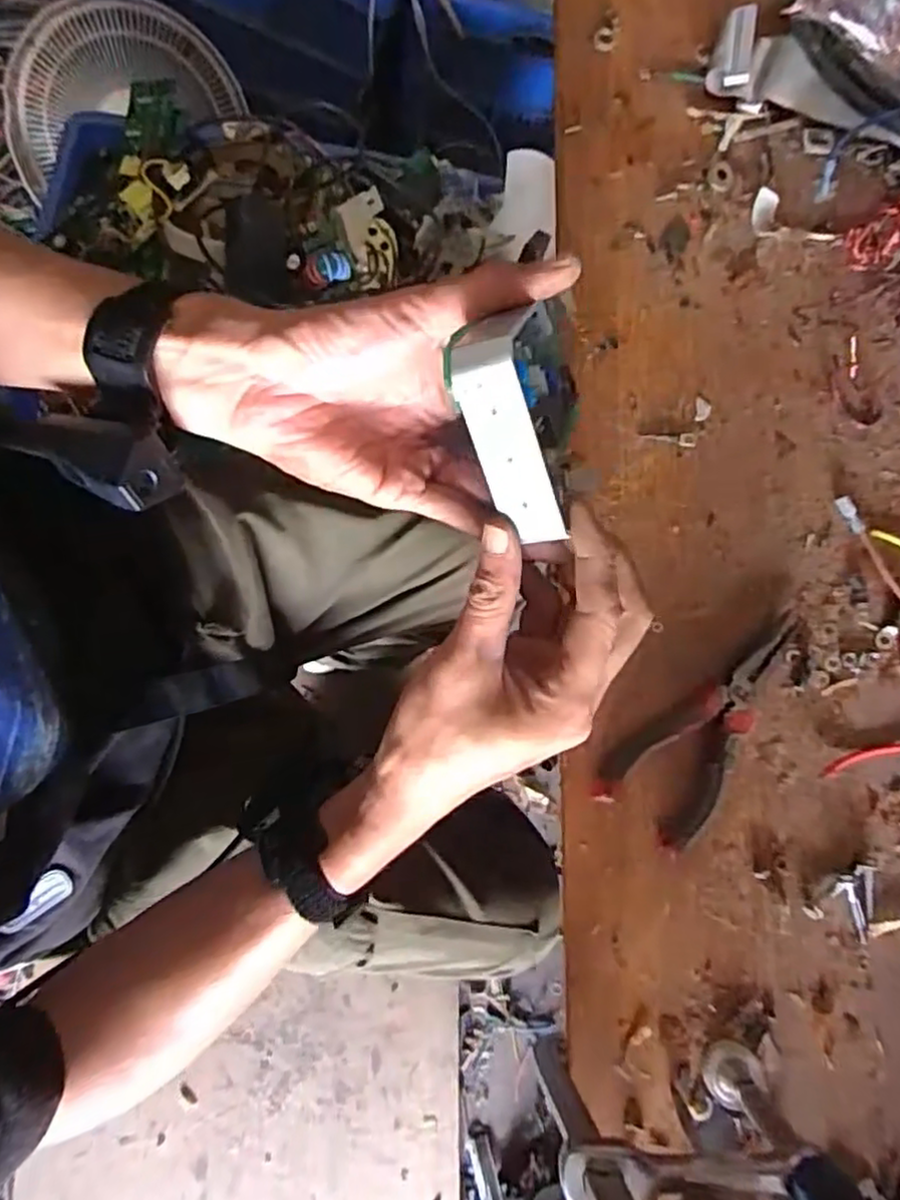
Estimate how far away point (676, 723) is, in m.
0.38
